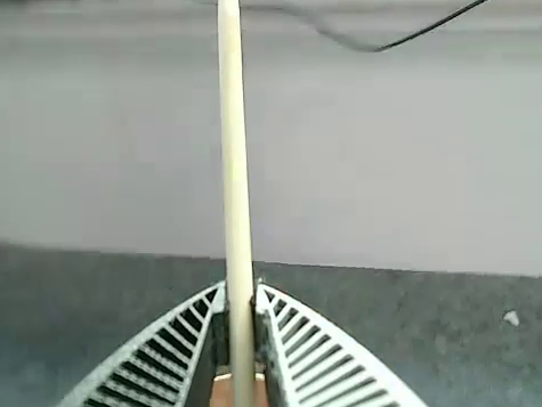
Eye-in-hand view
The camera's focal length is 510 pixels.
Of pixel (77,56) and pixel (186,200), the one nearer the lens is pixel (77,56).
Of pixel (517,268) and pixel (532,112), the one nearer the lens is pixel (532,112).
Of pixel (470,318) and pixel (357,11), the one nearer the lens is pixel (357,11).
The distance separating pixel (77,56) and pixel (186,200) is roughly 15.0 centimeters.
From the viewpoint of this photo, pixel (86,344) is 45.8 centimeters away.
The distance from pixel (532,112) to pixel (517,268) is 16.4 centimeters.
